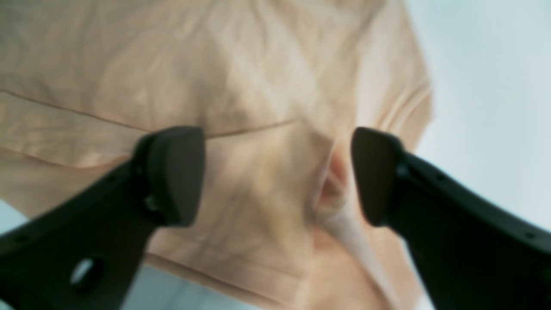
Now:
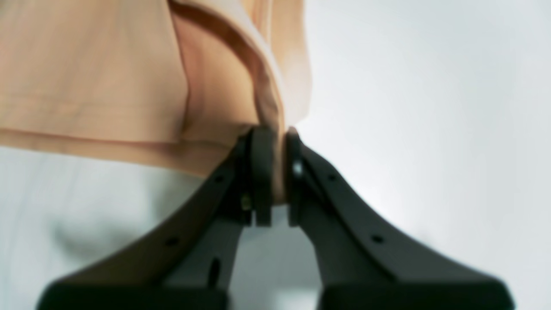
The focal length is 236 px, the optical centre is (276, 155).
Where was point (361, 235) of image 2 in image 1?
on the gripper
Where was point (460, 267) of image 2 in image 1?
on the gripper
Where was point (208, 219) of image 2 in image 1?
on the gripper
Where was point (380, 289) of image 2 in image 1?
on the gripper
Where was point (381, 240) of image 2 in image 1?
on the gripper
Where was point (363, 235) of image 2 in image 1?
on the gripper
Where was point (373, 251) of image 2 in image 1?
on the gripper
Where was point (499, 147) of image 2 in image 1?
out of view
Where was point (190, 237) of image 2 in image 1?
on the gripper
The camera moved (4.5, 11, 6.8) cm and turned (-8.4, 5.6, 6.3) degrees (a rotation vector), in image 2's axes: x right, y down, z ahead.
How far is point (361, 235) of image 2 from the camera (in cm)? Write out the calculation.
Match in image 1: it moves with the camera, so can't triangulate
Depth ≈ 5.9 cm
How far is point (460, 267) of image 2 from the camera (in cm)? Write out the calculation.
Match in image 1: it moves with the camera, so can't triangulate
Depth ≈ 5.1 cm
